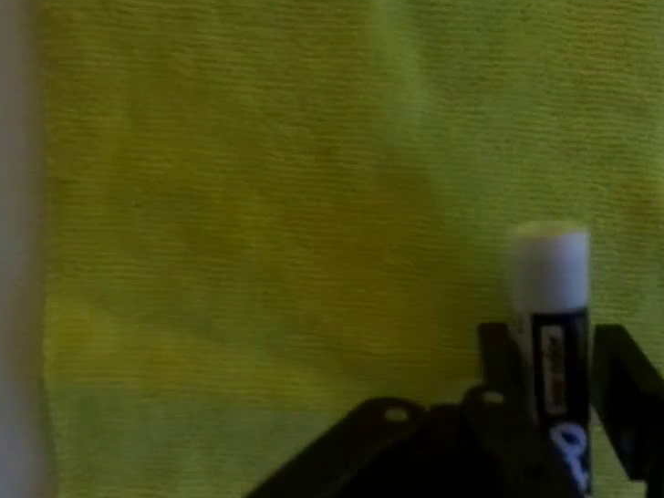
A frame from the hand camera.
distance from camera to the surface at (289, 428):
19 cm
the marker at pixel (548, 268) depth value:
15 cm
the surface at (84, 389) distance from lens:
19 cm
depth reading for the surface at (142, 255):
19 cm
